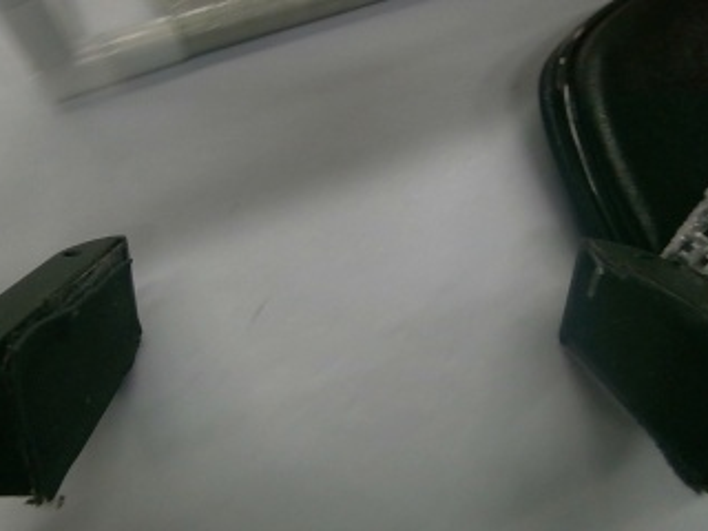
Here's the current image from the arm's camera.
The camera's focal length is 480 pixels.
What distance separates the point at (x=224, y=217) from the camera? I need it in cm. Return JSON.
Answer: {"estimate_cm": 11.1}
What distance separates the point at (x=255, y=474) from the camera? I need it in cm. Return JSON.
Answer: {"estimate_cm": 9.2}
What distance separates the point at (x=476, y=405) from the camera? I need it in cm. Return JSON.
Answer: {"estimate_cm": 10.1}
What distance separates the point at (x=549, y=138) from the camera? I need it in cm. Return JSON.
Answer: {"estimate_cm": 12.6}
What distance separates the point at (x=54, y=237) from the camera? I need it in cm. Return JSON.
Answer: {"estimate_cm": 10.5}
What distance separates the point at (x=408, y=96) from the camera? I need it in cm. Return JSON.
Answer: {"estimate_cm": 12.7}
